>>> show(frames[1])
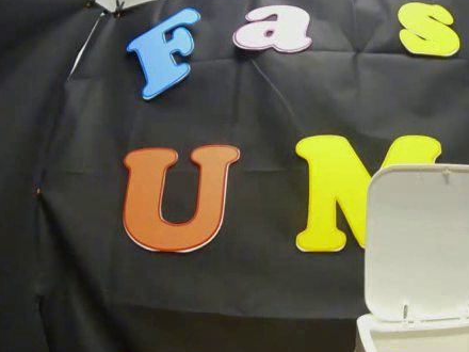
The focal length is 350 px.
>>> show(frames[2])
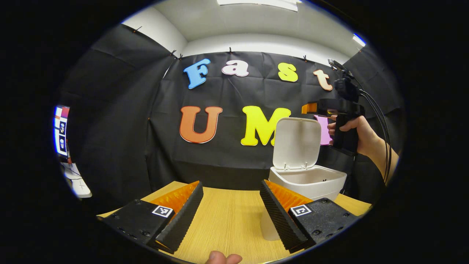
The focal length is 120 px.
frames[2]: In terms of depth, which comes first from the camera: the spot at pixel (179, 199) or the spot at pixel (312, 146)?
Looks like the spot at pixel (179, 199).
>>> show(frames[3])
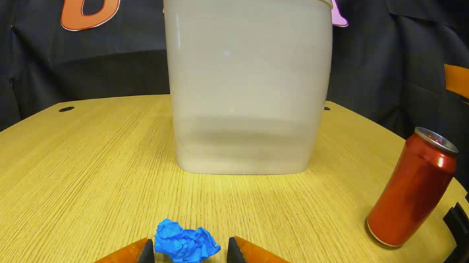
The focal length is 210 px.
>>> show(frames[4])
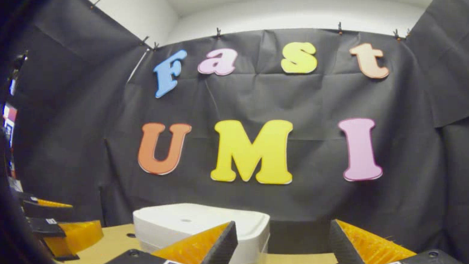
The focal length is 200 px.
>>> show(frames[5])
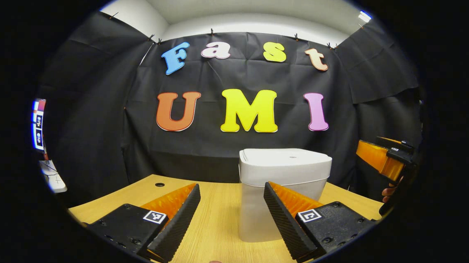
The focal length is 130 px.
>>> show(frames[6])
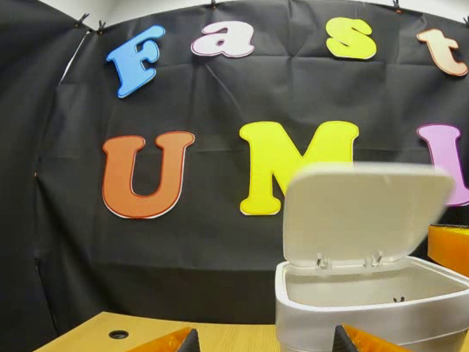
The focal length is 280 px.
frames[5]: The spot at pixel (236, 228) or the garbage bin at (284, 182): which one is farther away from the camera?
the spot at pixel (236, 228)
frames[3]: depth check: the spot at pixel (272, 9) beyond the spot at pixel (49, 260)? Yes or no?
yes
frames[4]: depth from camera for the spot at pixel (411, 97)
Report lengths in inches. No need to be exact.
It's roughly 24in from the lens.
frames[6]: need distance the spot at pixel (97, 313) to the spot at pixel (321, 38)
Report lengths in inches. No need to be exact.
49in
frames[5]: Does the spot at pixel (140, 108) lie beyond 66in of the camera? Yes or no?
no
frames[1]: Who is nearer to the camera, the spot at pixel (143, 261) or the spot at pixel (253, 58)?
The spot at pixel (143, 261).
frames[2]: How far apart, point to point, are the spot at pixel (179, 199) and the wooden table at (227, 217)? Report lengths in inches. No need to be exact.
Roughly 16in.
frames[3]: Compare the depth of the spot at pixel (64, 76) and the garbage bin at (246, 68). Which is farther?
Looks like the spot at pixel (64, 76).
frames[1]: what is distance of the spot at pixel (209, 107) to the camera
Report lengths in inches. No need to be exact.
Its depth is about 34in.
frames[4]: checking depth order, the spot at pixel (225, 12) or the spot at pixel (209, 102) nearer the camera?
The closer one is the spot at pixel (209, 102).
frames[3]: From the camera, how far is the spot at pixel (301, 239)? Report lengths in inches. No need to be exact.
Roughly 6in from the viewpoint.
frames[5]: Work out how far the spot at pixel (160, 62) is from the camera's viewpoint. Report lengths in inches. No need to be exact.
Close to 30in.
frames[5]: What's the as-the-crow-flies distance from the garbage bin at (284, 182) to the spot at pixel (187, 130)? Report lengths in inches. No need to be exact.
Roughly 26in in a straight line.
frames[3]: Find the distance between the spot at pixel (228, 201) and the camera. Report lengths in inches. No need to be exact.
About 8in.
